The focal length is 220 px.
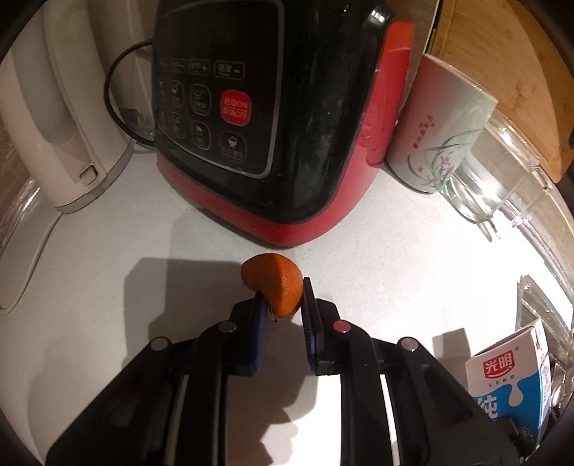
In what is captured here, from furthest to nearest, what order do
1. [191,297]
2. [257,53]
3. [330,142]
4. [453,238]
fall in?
[453,238] → [191,297] → [330,142] → [257,53]

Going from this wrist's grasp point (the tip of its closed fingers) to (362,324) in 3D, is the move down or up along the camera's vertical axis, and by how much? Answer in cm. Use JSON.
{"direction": "down", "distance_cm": 2.9}

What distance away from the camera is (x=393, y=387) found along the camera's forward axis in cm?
5.8

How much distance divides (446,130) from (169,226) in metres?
0.256

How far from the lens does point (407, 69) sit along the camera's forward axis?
0.120 m

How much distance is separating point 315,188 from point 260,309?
0.068 metres

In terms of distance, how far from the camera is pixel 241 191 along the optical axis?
0.129 metres

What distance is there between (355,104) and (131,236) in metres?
0.196

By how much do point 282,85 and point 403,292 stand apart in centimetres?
16.3

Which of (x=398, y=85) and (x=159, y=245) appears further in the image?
(x=159, y=245)

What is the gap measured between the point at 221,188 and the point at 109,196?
0.524ft

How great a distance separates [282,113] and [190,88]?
0.198 feet

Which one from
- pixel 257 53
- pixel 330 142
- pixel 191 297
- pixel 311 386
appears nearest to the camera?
pixel 257 53

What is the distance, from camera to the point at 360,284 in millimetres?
155

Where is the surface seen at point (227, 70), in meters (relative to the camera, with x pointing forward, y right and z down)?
(0.081, -0.026, -0.077)

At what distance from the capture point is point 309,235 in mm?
146

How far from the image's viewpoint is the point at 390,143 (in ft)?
0.669

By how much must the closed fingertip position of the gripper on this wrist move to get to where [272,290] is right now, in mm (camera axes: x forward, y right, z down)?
(-33, -5, -9)

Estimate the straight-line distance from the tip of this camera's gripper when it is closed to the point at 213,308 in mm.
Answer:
51

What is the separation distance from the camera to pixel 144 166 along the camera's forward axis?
21.0 cm

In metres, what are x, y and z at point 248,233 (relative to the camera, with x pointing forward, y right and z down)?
(0.173, -0.027, 0.000)

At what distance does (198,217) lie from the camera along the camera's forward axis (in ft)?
0.585

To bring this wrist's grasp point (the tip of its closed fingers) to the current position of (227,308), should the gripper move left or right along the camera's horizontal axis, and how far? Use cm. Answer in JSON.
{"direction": "left", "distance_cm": 3.7}

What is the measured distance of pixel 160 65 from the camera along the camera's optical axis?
10.0 centimetres

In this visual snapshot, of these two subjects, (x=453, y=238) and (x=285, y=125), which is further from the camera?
(x=453, y=238)

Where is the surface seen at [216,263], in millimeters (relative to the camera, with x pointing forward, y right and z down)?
(158, -50, 22)
